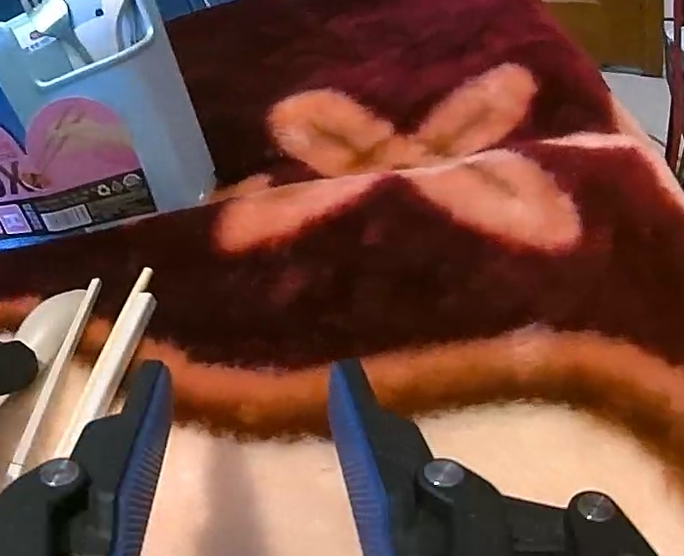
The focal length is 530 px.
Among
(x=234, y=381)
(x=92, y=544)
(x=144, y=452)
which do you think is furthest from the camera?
(x=234, y=381)

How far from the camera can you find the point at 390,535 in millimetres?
74

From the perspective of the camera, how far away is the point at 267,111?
27.2 cm

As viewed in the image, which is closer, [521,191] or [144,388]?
[144,388]

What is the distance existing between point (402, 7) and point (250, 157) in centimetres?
16.5

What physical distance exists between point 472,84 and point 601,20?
1.254 m

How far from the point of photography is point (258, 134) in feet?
0.882

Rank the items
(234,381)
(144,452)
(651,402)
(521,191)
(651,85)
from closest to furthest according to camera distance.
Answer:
(144,452)
(651,402)
(234,381)
(521,191)
(651,85)

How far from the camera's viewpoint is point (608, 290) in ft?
0.473

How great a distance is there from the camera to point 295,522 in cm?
12.2

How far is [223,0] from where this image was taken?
1.236 meters

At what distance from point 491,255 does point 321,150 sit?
0.404 feet

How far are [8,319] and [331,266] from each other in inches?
5.79

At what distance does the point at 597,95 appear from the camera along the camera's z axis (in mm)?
221

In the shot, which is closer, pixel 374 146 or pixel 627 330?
pixel 627 330

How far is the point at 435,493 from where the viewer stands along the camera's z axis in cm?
7.9

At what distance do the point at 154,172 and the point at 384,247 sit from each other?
0.380 feet

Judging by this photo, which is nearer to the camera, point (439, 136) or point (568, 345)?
point (568, 345)

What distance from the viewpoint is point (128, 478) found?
0.078 meters

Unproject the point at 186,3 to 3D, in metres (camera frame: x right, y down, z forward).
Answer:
(-0.361, -0.670, 1.115)

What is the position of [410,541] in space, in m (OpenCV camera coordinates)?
(0.012, 0.040, 0.074)

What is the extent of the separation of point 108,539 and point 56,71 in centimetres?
24.4

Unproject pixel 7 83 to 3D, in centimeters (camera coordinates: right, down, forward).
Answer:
(-13.9, -8.2, 17.7)
